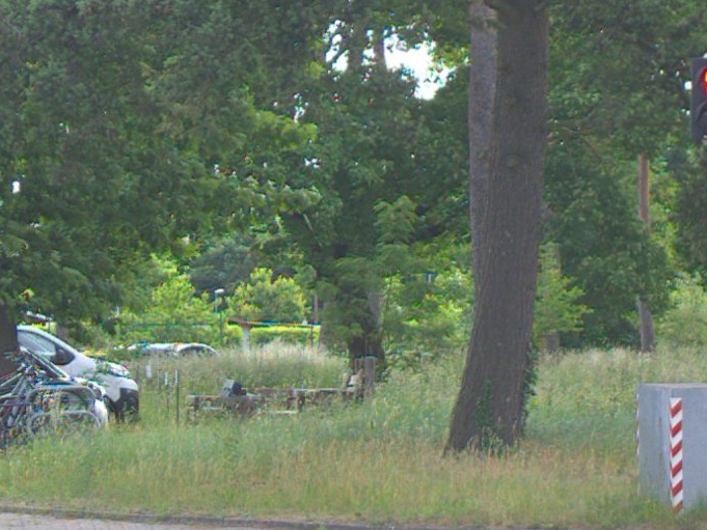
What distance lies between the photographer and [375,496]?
27.8 metres

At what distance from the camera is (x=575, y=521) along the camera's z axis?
25.9m

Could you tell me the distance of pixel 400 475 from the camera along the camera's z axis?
31.0 meters

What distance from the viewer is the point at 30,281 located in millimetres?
45375
